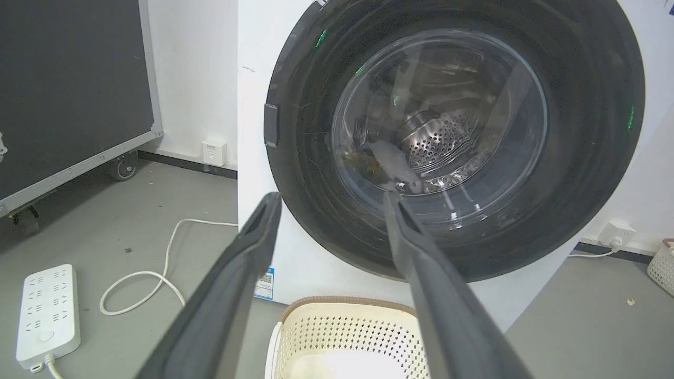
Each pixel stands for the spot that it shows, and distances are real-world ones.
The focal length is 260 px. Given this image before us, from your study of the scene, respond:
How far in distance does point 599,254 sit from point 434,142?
115.2cm

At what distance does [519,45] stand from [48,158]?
1.072 metres

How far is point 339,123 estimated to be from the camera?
0.411 m

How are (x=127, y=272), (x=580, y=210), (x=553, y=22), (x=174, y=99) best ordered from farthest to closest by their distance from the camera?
(x=174, y=99)
(x=127, y=272)
(x=580, y=210)
(x=553, y=22)

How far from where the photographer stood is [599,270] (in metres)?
0.927

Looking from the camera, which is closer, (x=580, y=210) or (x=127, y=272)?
(x=580, y=210)

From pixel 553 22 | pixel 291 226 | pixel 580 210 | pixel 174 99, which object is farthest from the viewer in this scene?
pixel 174 99

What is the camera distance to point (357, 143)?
437 millimetres

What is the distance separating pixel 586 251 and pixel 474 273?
3.282ft

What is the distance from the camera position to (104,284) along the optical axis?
62.2 centimetres

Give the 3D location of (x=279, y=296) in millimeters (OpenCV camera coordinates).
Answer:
(-129, 269, 605)

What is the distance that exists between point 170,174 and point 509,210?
1.227m

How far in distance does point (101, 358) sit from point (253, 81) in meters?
0.613

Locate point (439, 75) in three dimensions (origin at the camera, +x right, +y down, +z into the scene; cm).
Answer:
(15.0, -15.3, 36.5)

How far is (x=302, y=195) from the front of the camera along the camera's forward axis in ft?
1.409

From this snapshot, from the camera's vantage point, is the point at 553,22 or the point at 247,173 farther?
the point at 247,173

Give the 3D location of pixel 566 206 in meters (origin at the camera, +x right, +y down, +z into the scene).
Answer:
(0.326, 0.034, 0.351)

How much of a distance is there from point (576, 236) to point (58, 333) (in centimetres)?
98.4

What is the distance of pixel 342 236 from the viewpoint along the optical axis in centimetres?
44.6

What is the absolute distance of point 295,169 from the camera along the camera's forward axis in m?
0.414

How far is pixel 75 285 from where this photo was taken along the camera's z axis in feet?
1.941

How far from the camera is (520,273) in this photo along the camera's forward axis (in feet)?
1.548

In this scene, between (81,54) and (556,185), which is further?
(81,54)
